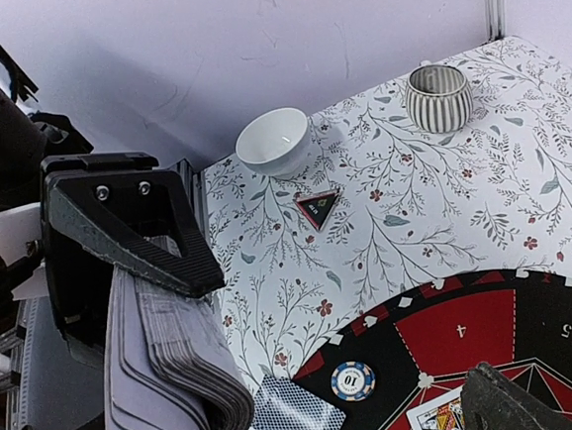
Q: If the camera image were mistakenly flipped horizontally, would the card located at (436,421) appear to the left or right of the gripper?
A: left
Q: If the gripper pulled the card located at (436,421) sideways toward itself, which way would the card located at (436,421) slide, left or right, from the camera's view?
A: left
